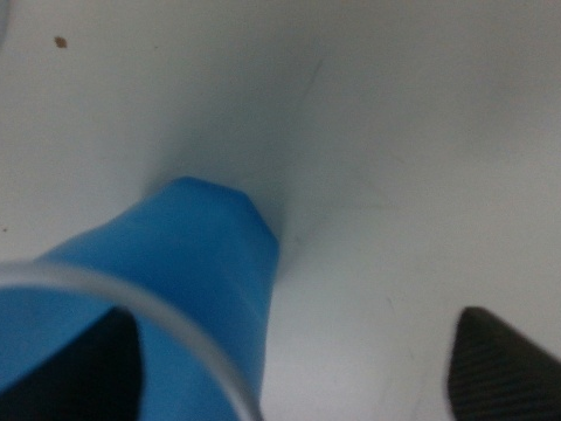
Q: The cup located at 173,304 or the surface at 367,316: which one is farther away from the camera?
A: the surface at 367,316
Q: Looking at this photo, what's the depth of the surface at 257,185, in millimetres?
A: Its depth is about 150 mm.
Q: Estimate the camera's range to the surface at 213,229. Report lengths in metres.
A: 0.140 m, roughly.
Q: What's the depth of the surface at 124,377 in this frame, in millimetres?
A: 106 mm or so.
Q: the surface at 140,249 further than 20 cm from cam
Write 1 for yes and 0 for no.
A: 0
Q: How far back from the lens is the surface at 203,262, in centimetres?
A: Close to 13.2 cm.
